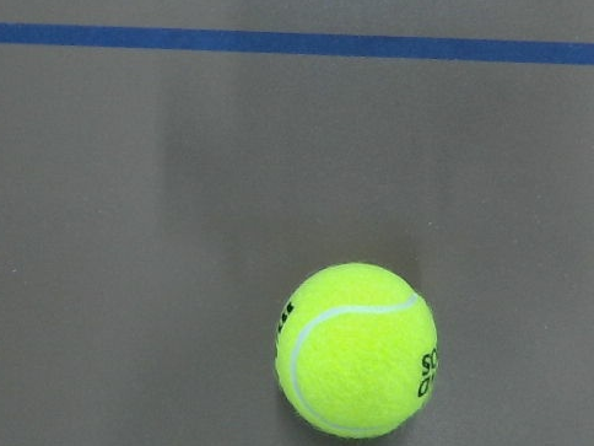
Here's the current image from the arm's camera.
What depth would a depth sensor at the camera report for the point at (217, 302) in cm?

The point at (217, 302) sits about 28.1 cm away.

What depth would a depth sensor at the camera report for the point at (189, 397) in cm?

The point at (189, 397) sits about 28.5 cm away.

What depth would a depth sensor at the camera report for the point at (568, 128) in cm?

The point at (568, 128) sits about 26.3 cm away.

What depth would a depth sensor at the camera report for the point at (177, 111) in cm?

The point at (177, 111) sits about 27.8 cm away.

What depth would a depth sensor at the camera report for the point at (507, 86) in cm?

The point at (507, 86) sits about 26.4 cm away.

What depth would a depth sensor at the camera report for the point at (381, 14) in cm?

The point at (381, 14) sits about 26.7 cm away.

